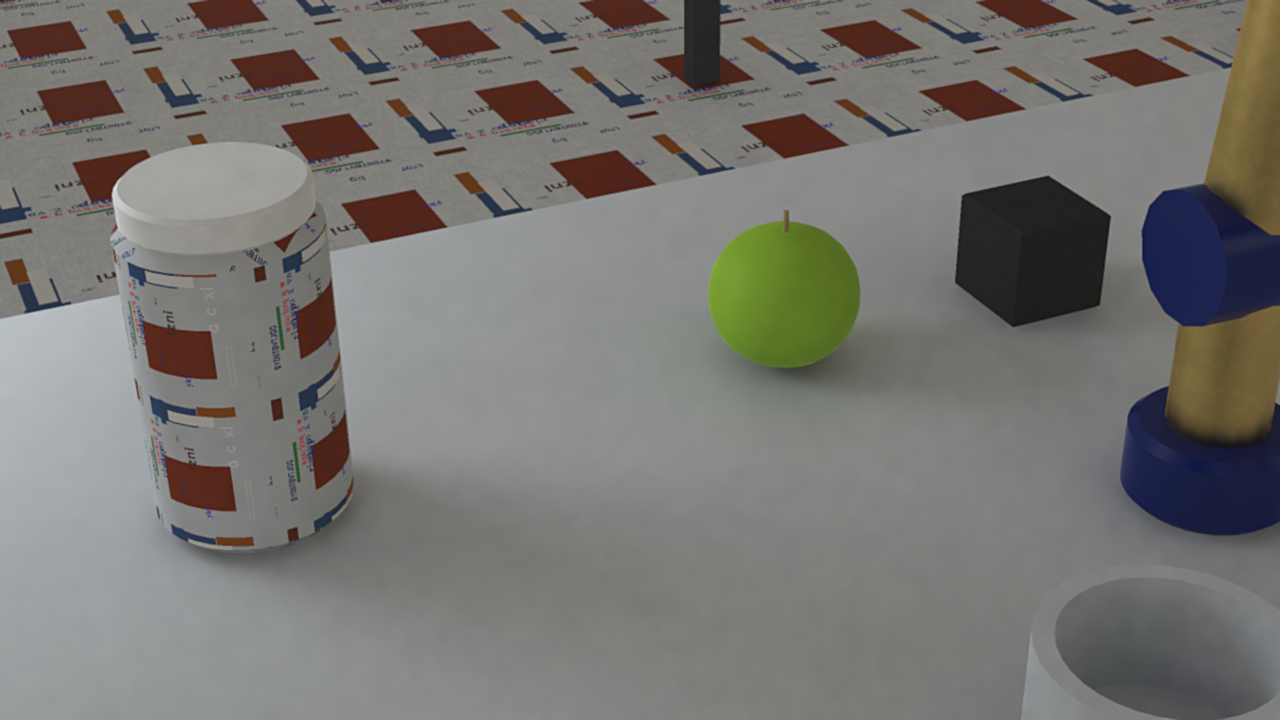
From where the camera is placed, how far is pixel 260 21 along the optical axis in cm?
314.0

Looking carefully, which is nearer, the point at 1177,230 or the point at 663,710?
the point at 663,710

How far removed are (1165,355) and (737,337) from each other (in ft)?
0.679

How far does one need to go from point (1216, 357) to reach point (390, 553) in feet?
1.107

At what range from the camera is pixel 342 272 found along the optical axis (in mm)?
978

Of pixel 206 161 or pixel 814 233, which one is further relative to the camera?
pixel 814 233

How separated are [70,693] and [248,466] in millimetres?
108

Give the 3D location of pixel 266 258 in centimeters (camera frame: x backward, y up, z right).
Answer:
(-69.9, 3.8, -13.9)

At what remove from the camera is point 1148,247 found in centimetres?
74.5

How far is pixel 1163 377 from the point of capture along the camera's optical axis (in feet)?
2.867

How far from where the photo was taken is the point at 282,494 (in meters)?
0.746

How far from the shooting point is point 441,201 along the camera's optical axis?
2.514m

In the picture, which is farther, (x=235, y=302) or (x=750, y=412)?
(x=750, y=412)

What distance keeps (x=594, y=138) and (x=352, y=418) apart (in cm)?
187.4

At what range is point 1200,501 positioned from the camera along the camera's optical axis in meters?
0.754

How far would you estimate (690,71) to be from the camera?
285.1 centimetres

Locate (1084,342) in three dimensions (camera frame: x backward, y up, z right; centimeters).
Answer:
(-90.4, 0.8, 21.4)

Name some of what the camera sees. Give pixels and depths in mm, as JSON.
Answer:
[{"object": "jar", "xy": [234, 344], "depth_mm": 708}]
